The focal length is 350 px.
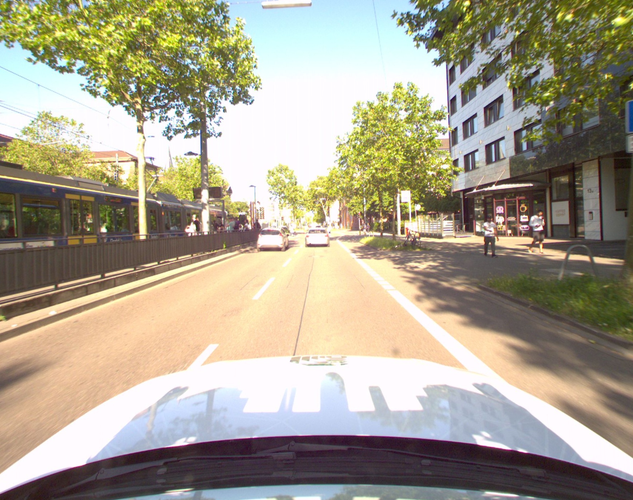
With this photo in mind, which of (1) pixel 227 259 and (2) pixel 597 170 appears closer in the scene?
(1) pixel 227 259

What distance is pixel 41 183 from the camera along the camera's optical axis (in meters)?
11.1

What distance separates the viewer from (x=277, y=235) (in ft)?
67.3

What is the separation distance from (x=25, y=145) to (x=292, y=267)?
112ft

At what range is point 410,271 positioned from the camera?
1166cm

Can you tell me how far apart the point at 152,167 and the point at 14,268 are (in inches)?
3191

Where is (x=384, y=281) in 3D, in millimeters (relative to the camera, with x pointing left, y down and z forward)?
(-1831, 822, 9476)

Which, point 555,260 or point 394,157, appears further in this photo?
point 394,157

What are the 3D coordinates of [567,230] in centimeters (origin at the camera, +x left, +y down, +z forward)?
(-1523, -117, 2118)

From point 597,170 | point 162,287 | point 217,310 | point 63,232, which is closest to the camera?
point 217,310

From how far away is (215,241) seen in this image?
16855mm

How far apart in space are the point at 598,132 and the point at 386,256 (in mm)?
11622

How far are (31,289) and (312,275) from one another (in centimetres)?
696

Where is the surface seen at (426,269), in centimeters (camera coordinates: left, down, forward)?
(-370, 63, 1183)

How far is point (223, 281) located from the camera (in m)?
10.1

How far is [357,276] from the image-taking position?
10581mm

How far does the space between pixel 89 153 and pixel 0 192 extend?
107 ft

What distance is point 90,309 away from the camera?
21.8ft

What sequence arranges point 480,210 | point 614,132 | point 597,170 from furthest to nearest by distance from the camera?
point 480,210
point 597,170
point 614,132

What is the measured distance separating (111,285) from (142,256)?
1828mm

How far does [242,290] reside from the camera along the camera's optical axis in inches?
339

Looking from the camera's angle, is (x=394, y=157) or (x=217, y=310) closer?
(x=217, y=310)

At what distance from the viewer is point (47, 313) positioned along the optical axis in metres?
6.03
